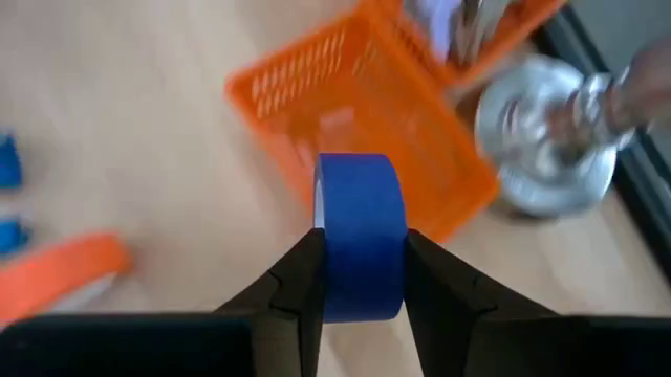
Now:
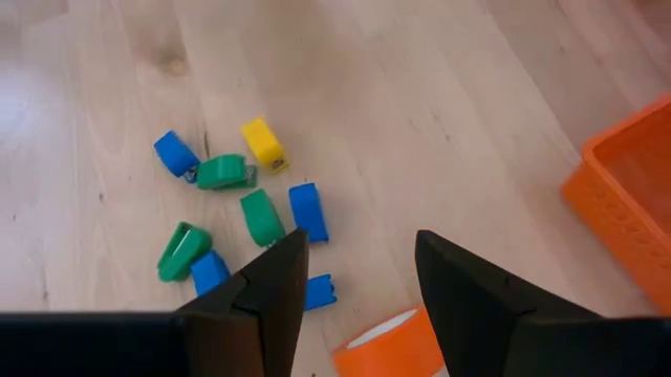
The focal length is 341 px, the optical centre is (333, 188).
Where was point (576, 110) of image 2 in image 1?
hidden
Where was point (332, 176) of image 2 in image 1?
[26, 120]
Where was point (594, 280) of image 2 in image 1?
[281, 204]
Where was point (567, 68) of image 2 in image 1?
[276, 20]
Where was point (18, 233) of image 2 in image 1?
out of view
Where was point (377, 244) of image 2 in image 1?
[79, 187]
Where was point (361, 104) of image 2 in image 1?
[63, 42]
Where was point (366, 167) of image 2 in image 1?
[68, 110]
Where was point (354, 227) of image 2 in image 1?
[53, 172]
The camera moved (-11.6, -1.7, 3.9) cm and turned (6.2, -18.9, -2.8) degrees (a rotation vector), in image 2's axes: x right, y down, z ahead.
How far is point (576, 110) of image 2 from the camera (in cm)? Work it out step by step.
In image 1: hidden, so can't triangulate
Estimated depth ≈ 23.2 cm
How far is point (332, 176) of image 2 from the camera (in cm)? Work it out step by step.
In image 1: (26, 120)
Lens distortion: small
With the camera's turn undone = (26, 120) rotated by (-6.2, 18.9, 2.8) degrees = (192, 158)
Disparity in x = 192 − 332 = -140 px
Pixels from centre = 192 − 333 = -141 px
Depth = (focal length × move right − pixels from centre × move ahead) / disparity = (341 × (-11.6) − (-141) × 3.9) / (-140) = (-3955.6 − (-549.9)) / (-140) = -3405.7 / (-140) = 24.3 cm
